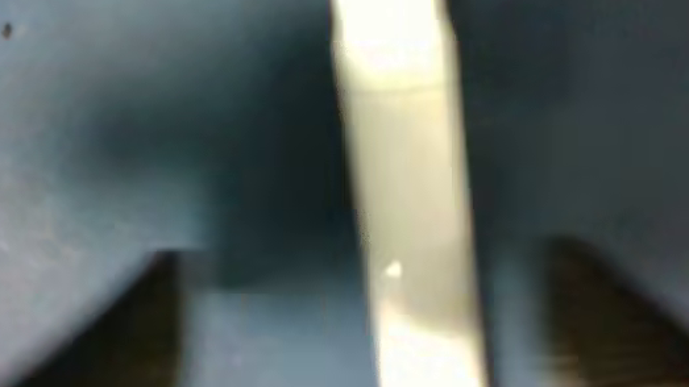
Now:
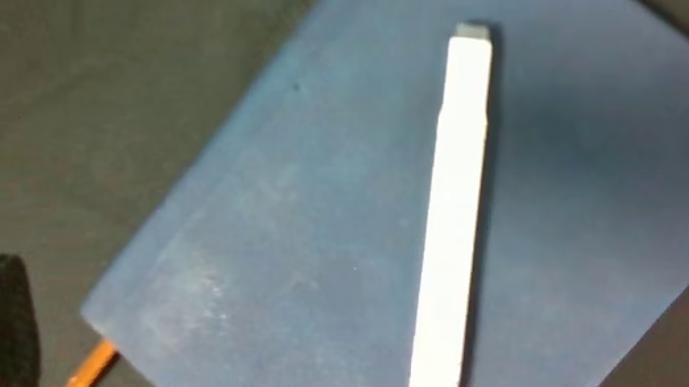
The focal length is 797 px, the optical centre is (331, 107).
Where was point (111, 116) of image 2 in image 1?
out of view
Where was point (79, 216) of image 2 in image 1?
out of view
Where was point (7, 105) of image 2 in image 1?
out of view
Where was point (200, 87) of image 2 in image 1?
out of view
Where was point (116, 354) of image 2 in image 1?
on the gripper
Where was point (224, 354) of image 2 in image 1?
out of view
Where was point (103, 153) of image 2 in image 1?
out of view
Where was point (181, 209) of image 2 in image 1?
out of view
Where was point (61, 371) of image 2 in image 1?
on the gripper
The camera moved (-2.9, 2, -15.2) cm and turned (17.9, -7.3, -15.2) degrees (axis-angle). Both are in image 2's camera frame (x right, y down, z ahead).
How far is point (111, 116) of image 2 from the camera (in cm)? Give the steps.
Match in image 1: out of view, so can't triangulate
Depth ~ 31.4 cm
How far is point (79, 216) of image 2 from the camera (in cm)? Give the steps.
Match in image 1: out of view, so can't triangulate
Depth ~ 31.6 cm
